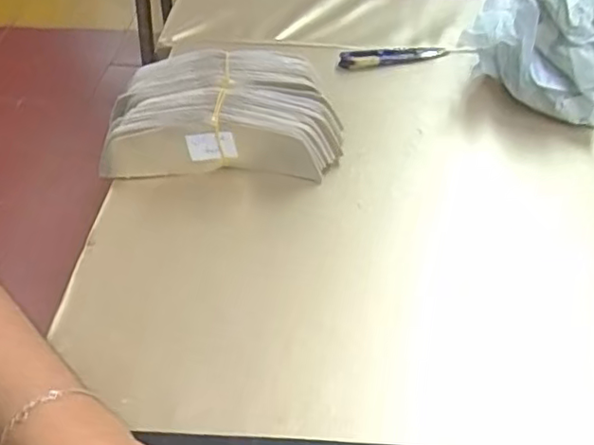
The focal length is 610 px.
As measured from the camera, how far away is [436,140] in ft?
1.601

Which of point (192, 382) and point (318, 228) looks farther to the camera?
point (318, 228)

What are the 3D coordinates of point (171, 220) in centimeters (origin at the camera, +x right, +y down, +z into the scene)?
(-9.3, -0.2, 45.2)

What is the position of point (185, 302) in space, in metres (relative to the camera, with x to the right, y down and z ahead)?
(-0.073, 0.052, 0.393)

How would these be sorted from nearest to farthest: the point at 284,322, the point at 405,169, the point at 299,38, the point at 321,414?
the point at 321,414 < the point at 284,322 < the point at 405,169 < the point at 299,38

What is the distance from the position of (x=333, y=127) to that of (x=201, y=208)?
11.8 centimetres

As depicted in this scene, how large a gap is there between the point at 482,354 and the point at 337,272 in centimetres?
10.5

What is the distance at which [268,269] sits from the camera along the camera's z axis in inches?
16.33

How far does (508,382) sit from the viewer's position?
34.4 cm

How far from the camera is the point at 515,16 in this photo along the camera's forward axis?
19.61 inches

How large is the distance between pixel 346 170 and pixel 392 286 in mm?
111

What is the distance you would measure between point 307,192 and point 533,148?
7.07 inches

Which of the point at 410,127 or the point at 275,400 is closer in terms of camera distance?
the point at 275,400

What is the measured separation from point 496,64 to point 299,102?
179 millimetres

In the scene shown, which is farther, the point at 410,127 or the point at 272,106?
the point at 410,127

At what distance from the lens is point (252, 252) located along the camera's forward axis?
0.427 metres

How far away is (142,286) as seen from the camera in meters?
0.402

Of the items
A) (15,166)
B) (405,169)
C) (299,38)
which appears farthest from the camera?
(15,166)

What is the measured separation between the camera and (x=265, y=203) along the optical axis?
456 mm

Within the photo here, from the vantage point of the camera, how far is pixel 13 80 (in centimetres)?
174.9

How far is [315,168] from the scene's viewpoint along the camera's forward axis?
45.1 cm

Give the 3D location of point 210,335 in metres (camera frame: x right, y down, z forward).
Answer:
(-0.053, 0.070, 0.374)

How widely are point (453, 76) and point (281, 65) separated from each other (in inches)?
6.48
